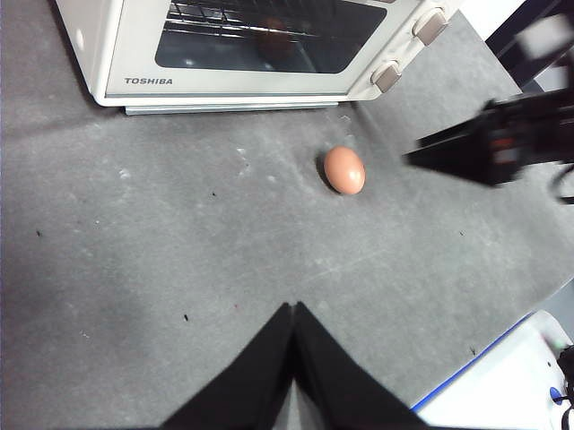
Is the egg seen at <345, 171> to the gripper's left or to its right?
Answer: right
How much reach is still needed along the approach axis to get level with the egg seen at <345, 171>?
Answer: 13 inches or so.
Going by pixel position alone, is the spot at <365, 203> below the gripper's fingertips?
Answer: No.
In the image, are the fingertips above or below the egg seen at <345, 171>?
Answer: In the image, the fingertips are below the egg seen at <345, 171>.
